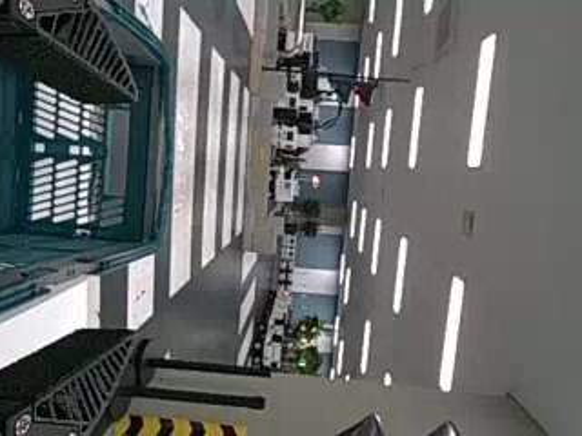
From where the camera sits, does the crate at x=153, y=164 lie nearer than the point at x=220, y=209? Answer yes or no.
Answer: Yes.
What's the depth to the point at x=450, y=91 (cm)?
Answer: 489.5 centimetres.
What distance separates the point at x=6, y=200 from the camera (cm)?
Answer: 39.1 centimetres.
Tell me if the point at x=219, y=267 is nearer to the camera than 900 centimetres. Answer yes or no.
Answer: Yes.
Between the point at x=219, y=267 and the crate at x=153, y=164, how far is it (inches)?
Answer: 186.6 inches.
